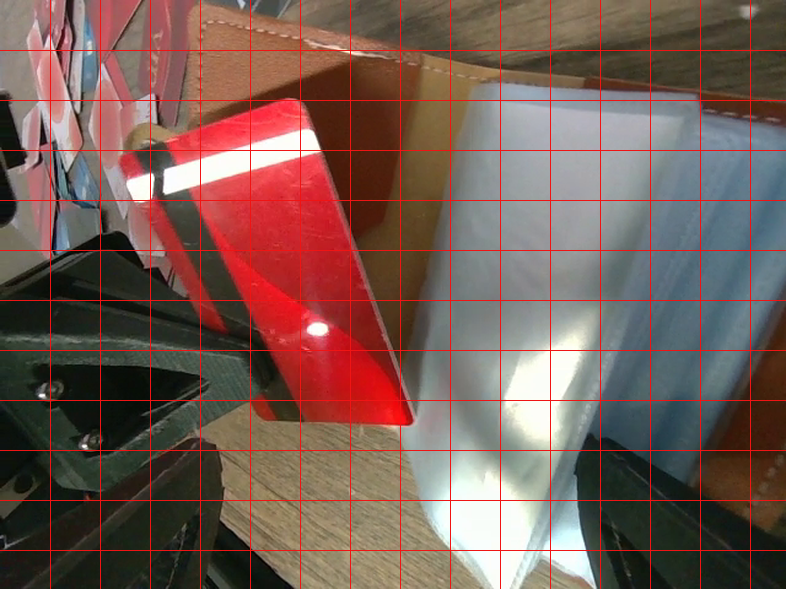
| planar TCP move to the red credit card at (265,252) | Left by 3.2 centimeters / up by 3.2 centimeters. |
